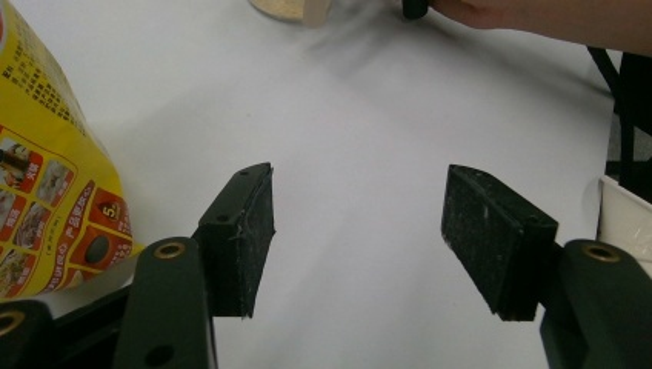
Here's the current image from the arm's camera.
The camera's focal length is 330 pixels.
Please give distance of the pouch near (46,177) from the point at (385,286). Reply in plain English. The straight-line distance between the pouch near (46,177) and the point at (385,286) is 16.9 centimeters.
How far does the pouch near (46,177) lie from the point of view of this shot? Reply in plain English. Seen from the camera, the pouch near (46,177) lies at a depth of 11.9 centimeters.
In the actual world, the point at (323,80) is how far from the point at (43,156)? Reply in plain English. From the point at (323,80) to the point at (43,156) it is 19.4 centimeters.
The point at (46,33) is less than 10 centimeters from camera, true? No.
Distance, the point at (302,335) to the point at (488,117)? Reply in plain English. The distance from the point at (302,335) to the point at (488,117) is 23.5 centimeters.
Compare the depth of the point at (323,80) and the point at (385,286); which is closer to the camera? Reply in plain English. Weighing the point at (323,80) against the point at (385,286) for camera distance, the nearer is the point at (385,286).
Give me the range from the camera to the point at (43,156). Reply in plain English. The point at (43,156) has a depth from the camera of 11.9 centimeters.
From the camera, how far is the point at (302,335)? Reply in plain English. Along the camera's viewing axis, the point at (302,335) is 17.5 centimeters out.
